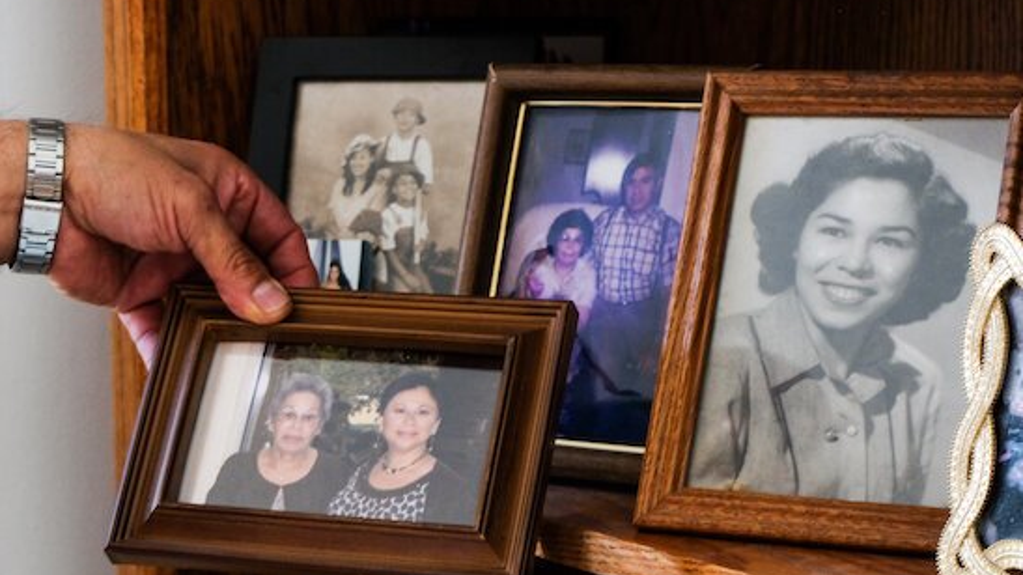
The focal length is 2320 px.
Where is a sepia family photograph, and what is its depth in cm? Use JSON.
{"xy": [383, 180], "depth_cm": 127.3}
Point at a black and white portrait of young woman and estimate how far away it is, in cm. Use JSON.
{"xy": [846, 308], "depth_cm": 102.2}
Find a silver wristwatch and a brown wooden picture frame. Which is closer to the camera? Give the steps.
Silver wristwatch: pixel (42, 195), depth ≈ 117.3 cm
Brown wooden picture frame: pixel (327, 536), depth ≈ 104.6 cm
Depths: 104.6 < 117.3
Answer: brown wooden picture frame
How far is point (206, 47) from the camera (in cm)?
130.4
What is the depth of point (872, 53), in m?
1.301
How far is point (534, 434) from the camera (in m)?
1.037
